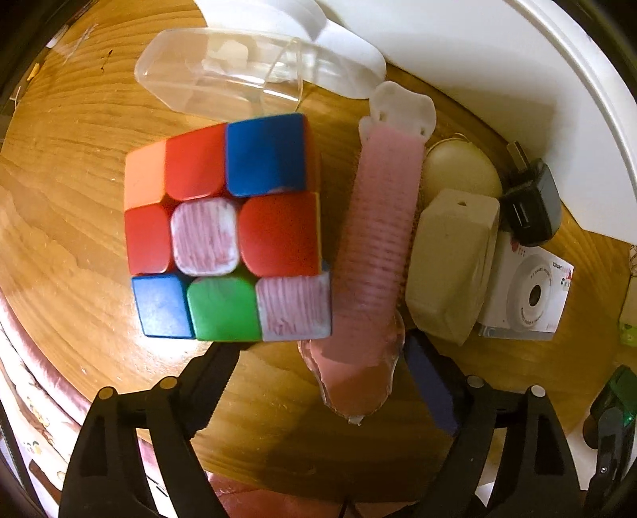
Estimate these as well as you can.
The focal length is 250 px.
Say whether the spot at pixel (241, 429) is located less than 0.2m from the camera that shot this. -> Yes
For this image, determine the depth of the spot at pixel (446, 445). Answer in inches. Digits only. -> 4.1
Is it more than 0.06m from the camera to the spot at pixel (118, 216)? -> Yes
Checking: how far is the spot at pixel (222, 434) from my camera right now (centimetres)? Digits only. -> 9.5
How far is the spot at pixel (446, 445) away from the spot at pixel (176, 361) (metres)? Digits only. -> 0.154
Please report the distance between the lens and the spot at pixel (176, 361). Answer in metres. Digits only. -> 0.086
